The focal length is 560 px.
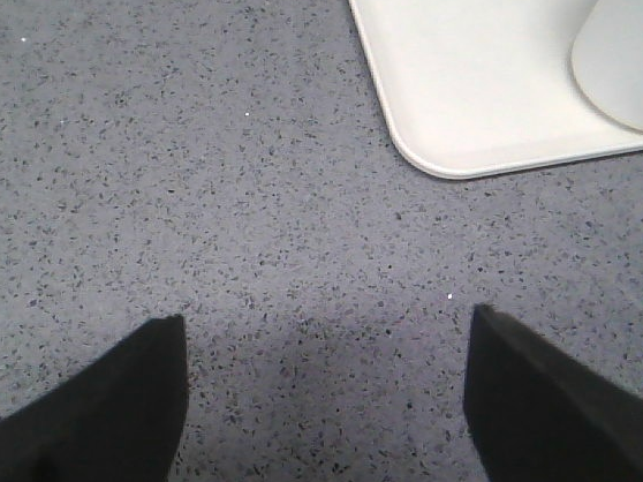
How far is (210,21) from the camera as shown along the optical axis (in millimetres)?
329

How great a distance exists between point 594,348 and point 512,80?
0.16m

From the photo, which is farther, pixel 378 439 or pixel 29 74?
pixel 29 74

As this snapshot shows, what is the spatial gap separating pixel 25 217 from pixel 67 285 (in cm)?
4.2

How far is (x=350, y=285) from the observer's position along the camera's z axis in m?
0.27

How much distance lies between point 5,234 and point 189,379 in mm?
112

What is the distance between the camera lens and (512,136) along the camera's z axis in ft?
1.01

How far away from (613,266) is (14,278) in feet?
0.93

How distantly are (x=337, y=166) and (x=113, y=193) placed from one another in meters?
0.11

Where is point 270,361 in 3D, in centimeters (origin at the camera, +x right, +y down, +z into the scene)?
(-2.2, 5.3, 25.0)

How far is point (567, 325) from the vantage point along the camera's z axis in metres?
0.27

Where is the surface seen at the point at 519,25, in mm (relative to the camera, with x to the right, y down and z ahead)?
(121, -132, 342)

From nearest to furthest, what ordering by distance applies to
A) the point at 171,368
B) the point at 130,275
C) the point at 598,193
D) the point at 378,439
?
the point at 171,368 < the point at 378,439 < the point at 130,275 < the point at 598,193

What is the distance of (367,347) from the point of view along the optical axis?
0.26m

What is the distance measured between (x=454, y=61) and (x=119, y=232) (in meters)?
0.21

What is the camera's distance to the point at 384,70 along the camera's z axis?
0.32 meters

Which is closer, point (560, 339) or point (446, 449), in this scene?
point (446, 449)

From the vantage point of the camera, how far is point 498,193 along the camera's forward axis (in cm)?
29.3

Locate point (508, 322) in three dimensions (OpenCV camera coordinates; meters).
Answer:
(0.035, 0.015, 0.107)

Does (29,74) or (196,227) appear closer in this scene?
(196,227)

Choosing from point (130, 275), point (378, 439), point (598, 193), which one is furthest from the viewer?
point (598, 193)

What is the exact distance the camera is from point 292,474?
0.764 feet

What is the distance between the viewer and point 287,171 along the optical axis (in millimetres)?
291
